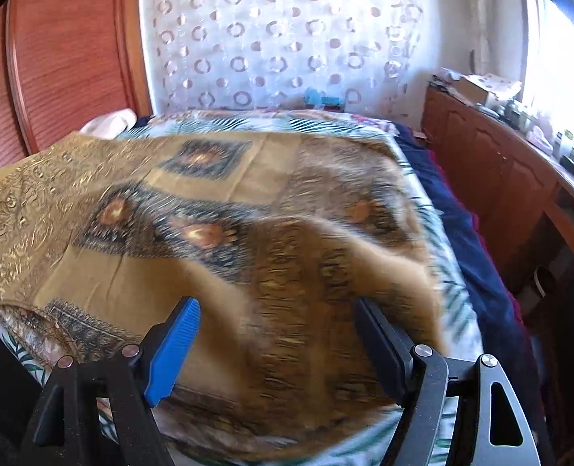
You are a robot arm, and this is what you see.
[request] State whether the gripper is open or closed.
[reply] It is open.
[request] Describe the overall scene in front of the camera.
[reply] A brown patterned cloth is spread over a bed covered with a green-and-white patterned sheet, with a dark blue fabric along the right edge. Reddish-brown wooden furniture stands on both sides, and a pale curtain with a circle pattern hangs at the back. Two black gripper fingers with blue inner pads reach in from the bottom.
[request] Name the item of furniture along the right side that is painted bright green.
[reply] The wooden cabinet there is reddish-brown, not green.
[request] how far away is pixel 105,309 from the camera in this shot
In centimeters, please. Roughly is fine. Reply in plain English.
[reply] Roughly 14 cm from the viewpoint.
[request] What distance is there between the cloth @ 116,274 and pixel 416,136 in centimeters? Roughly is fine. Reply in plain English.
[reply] Looks like 213 cm.
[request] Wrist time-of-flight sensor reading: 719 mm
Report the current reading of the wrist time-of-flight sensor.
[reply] The wrist time-of-flight sensor reads 719 mm.
